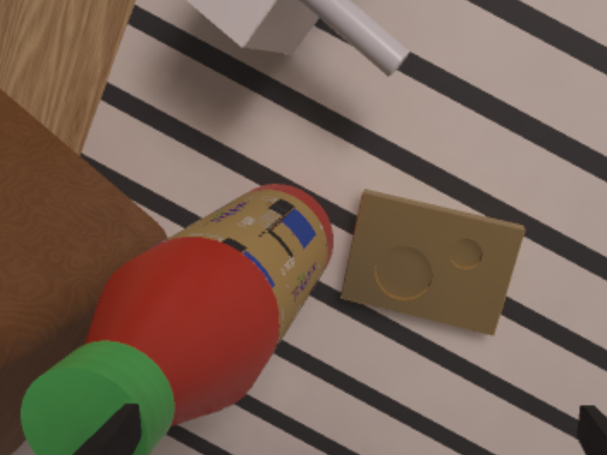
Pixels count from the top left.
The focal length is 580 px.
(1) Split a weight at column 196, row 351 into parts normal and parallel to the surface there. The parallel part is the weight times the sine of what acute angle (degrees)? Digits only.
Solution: 66
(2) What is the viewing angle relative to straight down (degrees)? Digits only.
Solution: 20
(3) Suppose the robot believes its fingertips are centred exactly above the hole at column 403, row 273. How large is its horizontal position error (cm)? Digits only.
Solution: 2
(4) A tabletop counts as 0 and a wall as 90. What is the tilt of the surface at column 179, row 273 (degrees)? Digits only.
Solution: 66
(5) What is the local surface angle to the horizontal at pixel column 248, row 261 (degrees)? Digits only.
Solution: 90
